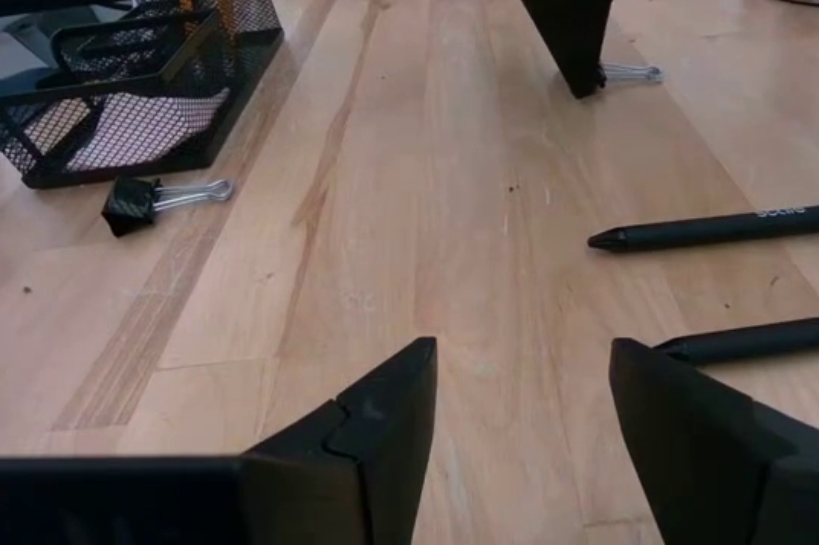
[request] Suppose the left side of the image were blacked out. Would the black binder clip at (x=139, y=199) be hidden?
a) no
b) yes
[reply] b
[request] Which side of the image is free of the black binder clip at (x=139, y=199), left or right?
a) left
b) right
[reply] b
[request] Which direction, left or right, would you tug the organizer at (x=129, y=115) to get it farther from the middle of the image?
a) right
b) left
[reply] b
